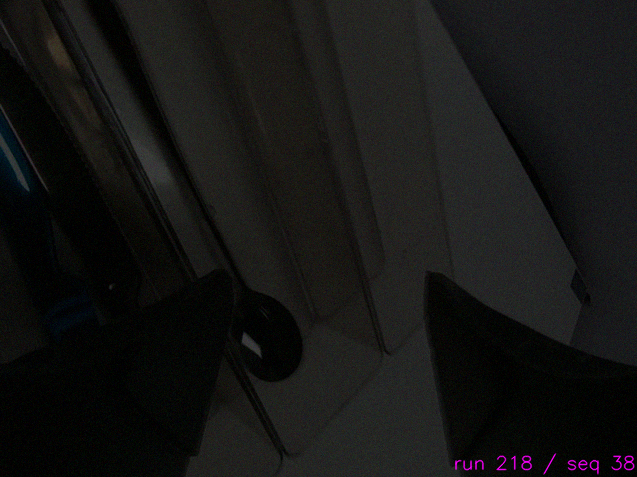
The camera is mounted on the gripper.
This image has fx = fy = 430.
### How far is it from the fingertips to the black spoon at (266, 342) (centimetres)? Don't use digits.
twelve centimetres

